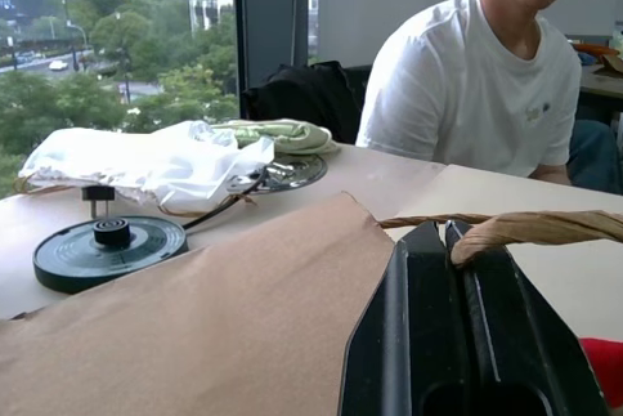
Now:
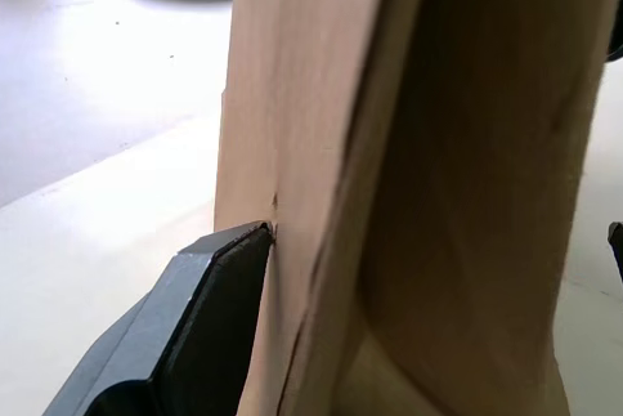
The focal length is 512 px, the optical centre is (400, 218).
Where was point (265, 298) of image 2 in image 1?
out of view
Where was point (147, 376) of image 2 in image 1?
out of view
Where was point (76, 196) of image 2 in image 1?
out of view
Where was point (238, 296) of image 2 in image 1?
on the gripper
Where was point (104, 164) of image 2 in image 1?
out of view
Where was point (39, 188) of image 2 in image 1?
out of view
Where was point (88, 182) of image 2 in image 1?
out of view
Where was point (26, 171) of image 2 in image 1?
out of view
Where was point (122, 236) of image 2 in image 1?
out of view
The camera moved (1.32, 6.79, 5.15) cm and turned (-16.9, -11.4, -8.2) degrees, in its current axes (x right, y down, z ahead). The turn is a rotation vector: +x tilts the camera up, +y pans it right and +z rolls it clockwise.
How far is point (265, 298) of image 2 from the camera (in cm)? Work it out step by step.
Same point in image 1: out of view, so can't triangulate
Depth ≈ 9.8 cm
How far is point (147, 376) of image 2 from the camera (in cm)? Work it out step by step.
Same point in image 1: out of view, so can't triangulate
Depth ≈ 5.8 cm
